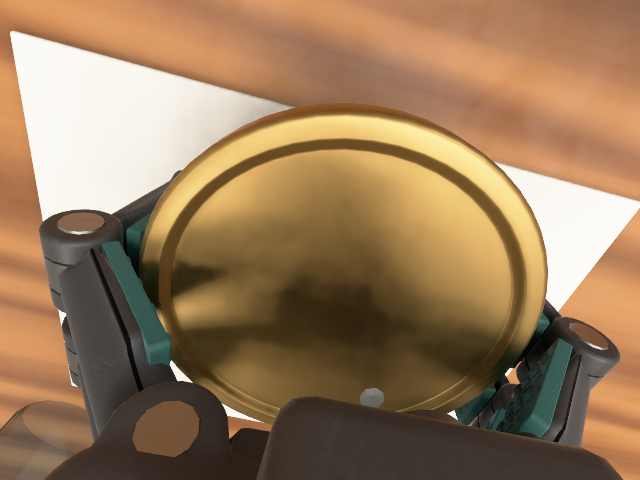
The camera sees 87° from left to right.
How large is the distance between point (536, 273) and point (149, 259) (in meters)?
0.08

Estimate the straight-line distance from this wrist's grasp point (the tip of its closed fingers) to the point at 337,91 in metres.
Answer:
0.07

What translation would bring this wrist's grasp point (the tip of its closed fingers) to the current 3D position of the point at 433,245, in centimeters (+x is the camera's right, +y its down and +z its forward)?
(2.0, -0.9, -6.5)

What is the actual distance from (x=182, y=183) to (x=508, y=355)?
0.278 ft

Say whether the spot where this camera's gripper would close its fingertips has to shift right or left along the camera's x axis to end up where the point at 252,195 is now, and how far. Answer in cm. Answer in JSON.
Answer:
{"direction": "left", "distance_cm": 1.8}

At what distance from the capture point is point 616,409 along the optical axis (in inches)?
8.97

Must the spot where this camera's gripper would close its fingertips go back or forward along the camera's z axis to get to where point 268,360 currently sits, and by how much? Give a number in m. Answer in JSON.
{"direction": "back", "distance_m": 0.045}

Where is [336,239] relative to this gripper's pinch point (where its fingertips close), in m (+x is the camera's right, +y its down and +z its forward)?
(-0.001, -0.011, -0.064)

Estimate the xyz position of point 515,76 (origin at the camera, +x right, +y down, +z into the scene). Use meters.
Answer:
(0.078, -0.065, 0.134)

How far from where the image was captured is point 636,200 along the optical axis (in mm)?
155

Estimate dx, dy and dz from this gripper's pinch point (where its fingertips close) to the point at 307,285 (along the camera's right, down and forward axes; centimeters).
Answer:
(-0.7, 0.0, -5.8)

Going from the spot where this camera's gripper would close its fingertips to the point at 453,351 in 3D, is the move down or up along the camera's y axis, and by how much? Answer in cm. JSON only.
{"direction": "down", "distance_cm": 1.8}

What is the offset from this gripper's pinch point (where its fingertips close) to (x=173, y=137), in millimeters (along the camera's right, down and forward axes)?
(-69, -56, 13)

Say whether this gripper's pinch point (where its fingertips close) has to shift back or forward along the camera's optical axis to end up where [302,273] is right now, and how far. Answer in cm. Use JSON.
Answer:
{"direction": "back", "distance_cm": 6.0}

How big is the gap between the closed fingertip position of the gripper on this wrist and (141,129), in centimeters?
10.2

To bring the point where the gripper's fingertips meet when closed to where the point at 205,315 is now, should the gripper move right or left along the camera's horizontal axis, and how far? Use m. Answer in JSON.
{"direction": "left", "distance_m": 0.032}

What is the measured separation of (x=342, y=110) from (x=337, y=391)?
0.07 m

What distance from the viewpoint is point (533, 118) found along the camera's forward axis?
0.463 ft

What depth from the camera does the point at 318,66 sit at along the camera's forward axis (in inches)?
5.33

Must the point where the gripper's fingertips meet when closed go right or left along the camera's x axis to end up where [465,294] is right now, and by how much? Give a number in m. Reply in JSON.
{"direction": "right", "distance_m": 0.029}
